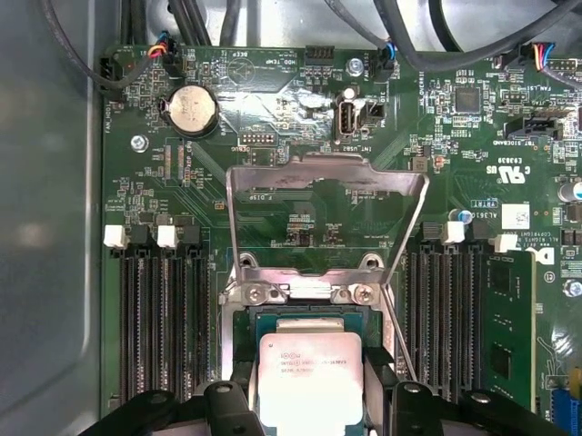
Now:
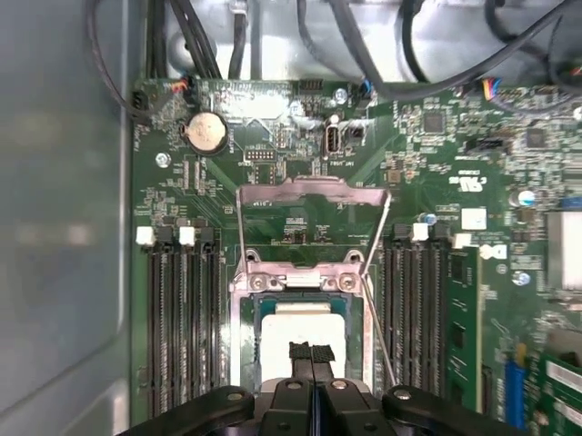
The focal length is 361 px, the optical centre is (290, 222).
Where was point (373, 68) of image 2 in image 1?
[401, 24]
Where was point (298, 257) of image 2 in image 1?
[304, 262]
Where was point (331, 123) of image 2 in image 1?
[345, 99]
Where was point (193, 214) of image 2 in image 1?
[176, 210]
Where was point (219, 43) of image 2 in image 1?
[210, 7]
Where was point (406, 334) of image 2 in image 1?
[433, 356]
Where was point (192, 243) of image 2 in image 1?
[173, 246]
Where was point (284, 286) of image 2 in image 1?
[286, 298]
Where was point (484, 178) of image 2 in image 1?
[527, 167]
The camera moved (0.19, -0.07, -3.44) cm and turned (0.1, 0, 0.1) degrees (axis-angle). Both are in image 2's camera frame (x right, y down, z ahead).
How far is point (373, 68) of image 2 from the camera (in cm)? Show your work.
Match in image 1: (401, 24)
Lens distortion: small
Without the rotation = (401, 24) rotated by (-0.1, 0, -0.1) degrees = (401, 25)
Shift in y = 25 - 68 = -43 px
Pixels from centre = 25 - 222 = -197 px
Depth = (focal length * move down - pixels from centre * move ahead) / shift = (361 * (-0.07) - (-197) * (-3.44)) / (-43) = (-25.27 - 677.68) / (-43) = -702.95 / (-43) = 16.3 cm
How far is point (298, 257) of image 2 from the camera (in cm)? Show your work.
Match in image 1: (304, 262)
Lens distortion: small
Without the rotation = (304, 262) rotated by (-0.1, 0, -0.1) degrees = (304, 263)
Shift in x = 304 - 298 = 6 px, too small to triangulate
Depth ≈ 19.4 cm
